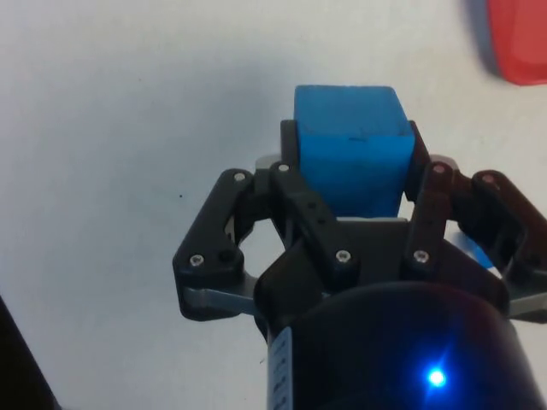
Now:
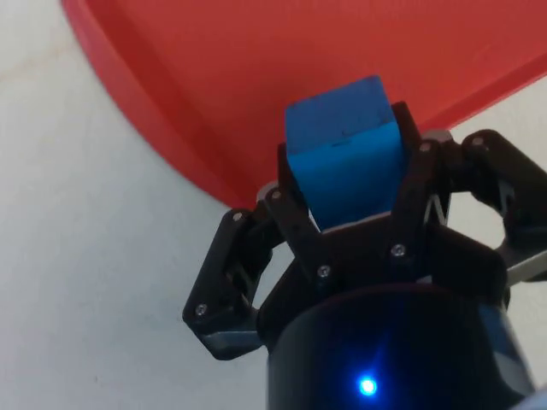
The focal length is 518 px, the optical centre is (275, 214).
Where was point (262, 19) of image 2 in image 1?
out of view
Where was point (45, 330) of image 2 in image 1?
[173, 127]
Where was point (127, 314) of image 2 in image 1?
[274, 148]
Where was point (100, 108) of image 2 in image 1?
out of view
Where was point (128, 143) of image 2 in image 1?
out of view
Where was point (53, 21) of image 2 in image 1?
out of view
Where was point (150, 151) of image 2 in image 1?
out of view
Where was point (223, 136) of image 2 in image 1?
out of view
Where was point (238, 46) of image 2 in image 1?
out of view
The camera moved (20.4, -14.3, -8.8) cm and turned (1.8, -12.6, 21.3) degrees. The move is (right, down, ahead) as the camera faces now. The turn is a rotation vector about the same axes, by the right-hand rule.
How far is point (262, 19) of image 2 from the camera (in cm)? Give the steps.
Same point in image 1: out of view, so can't triangulate
Depth by eye ≈ 33.9 cm
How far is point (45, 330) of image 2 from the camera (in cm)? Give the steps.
Same point in image 1: (173, 127)
Lens distortion: small
Corrected for the turn = (173, 127) rotated by (-1.8, 12.6, -21.3) degrees = (265, 166)
Parallax in x = 265 − 45 = 220 px
Pixels from centre = 265 − 275 = -10 px
Depth = (focal length × move right − pixels from centre × move ahead) / parallax = (518 × 20.4 − (-10) × (-8.8)) / 220 = (10567.2 − 88) / 220 = 10479.2 / 220 = 47.6 cm
